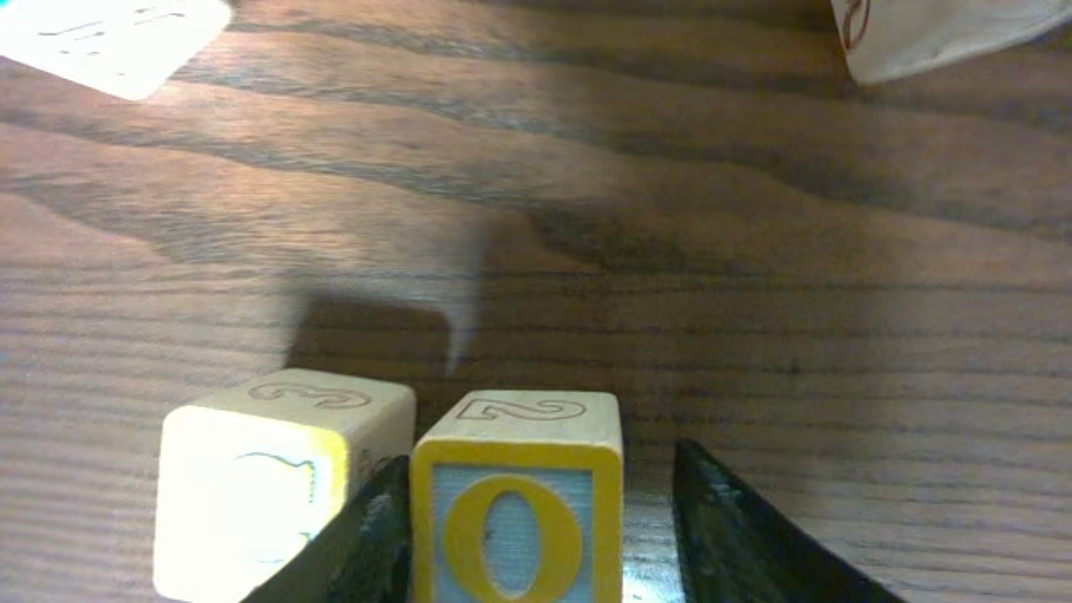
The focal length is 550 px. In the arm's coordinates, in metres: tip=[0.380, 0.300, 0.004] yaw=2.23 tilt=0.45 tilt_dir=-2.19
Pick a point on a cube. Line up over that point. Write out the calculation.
Cube: pixel (515, 471)
Going straight down, the gripper lands at: (529, 498)
Offset right in the image ≈ 0.001 m
Offset up in the image ≈ 0.011 m
Image right, in the arm's axes = (cos(yaw), sin(yaw)) = (cos(2.23), sin(2.23)) = (-0.612, 0.790)
Image up, in the arm's axes = (-sin(yaw), cos(yaw)) = (-0.790, -0.612)
Move = offset right × image right + offset up × image up = 0.001 × (-0.612, 0.790) + 0.011 × (-0.790, -0.612) = (-0.009, -0.006) m
New position = tip + move = (0.380, 0.300) + (-0.009, -0.006) = (0.371, 0.294) m
Length of the move = √((-0.009)² + (-0.006)²) = 0.011 m
Lined up to begin with (within 0.02 m)? 0.011 < 0.02, so yes
